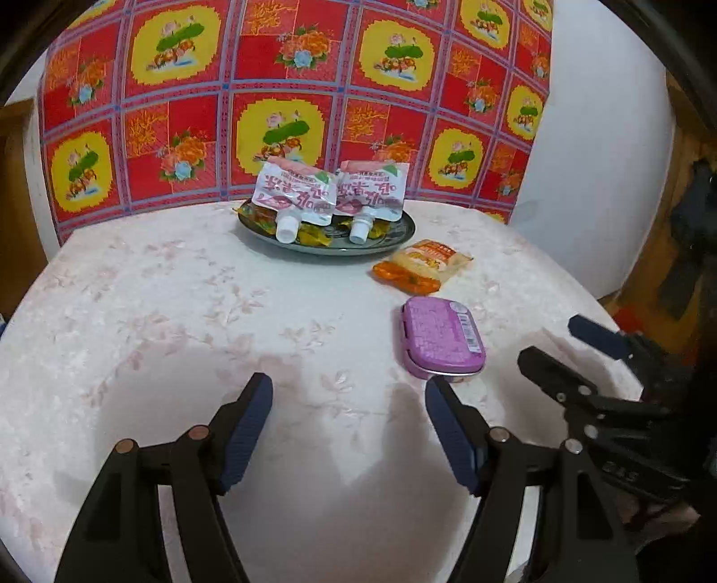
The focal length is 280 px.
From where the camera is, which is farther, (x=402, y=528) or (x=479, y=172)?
(x=479, y=172)

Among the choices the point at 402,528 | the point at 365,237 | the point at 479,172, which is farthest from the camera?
the point at 479,172

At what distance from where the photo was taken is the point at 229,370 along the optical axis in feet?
0.43

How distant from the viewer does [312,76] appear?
0.830 ft

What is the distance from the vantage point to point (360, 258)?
0.23 meters

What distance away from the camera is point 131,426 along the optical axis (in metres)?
0.09

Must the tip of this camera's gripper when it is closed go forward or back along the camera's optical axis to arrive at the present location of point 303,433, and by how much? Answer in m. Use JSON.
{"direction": "back", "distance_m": 0.019}

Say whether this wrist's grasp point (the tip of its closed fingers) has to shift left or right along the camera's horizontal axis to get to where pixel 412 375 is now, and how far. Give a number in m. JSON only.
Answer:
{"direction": "right", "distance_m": 0.036}

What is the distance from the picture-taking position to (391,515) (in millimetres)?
86

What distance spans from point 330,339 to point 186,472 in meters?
0.11

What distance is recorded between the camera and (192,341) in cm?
14.0

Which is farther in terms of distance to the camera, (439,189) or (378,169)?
(439,189)

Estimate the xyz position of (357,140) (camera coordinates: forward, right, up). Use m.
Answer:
(0.334, 0.014, 0.230)

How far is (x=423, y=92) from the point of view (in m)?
0.30

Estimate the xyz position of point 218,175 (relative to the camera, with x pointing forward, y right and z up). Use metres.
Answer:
(0.301, -0.167, 0.169)

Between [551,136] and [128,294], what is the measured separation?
0.77m

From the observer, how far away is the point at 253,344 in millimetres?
146

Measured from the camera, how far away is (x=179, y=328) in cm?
14.5

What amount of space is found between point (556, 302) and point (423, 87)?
34.0cm

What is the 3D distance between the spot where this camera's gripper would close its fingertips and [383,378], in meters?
0.02

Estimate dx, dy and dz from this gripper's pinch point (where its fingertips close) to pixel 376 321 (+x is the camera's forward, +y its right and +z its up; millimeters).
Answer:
(43, 19, 25)

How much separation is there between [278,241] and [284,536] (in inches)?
7.32

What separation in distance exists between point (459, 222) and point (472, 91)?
0.24 meters

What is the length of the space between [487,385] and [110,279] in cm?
29.1

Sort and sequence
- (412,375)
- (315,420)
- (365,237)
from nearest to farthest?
(315,420), (412,375), (365,237)

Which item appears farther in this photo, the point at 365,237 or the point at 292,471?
the point at 365,237

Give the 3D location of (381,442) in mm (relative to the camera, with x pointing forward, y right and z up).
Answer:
(112, 15, -62)
